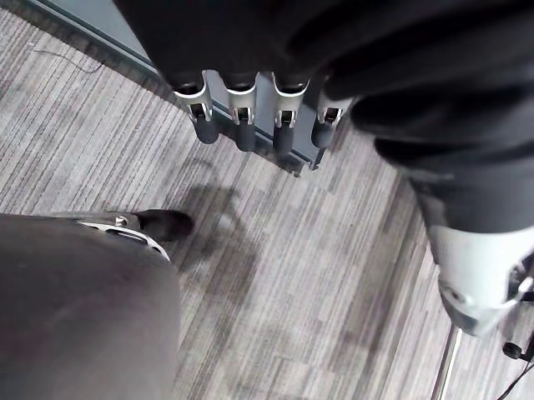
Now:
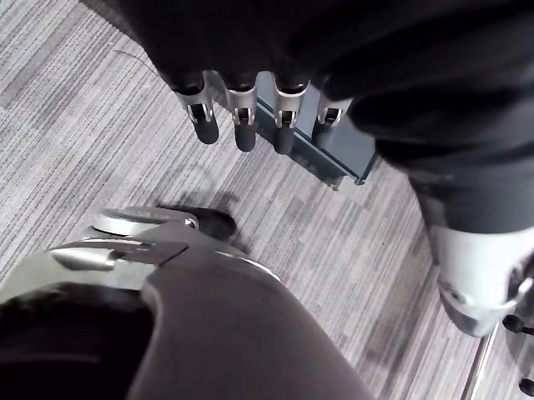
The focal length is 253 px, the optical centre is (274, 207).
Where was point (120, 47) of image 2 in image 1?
[42, 46]
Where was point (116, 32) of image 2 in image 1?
[36, 31]
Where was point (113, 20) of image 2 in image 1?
[31, 18]
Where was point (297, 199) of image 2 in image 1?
[257, 190]
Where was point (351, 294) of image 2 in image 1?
[323, 280]
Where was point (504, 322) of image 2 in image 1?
hidden
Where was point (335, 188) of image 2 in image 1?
[297, 175]
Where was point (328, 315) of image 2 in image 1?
[301, 302]
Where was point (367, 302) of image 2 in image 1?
[340, 285]
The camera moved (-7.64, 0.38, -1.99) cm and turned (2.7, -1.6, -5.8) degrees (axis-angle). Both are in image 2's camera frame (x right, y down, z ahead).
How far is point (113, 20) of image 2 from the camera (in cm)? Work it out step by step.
Match in image 1: (31, 18)
Lens distortion: too large to triangulate
Depth by eye ≈ 49.4 cm
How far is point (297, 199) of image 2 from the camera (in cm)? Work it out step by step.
Match in image 1: (257, 190)
Lens distortion: small
With the camera's turn undone = (257, 190) rotated by (-2.7, 1.6, 5.8) degrees = (265, 201)
Parallax in x = 265 - 297 = -32 px
Pixels from centre = 265 - 274 = -9 px
Depth = (focal length × move right - pixels from centre × move ahead) / parallax = (253 × (-7.64) - (-9) × (-1.99)) / (-32) = (-1932.92 - 17.91) / (-32) = -1950.83 / (-32) = 61.0 cm
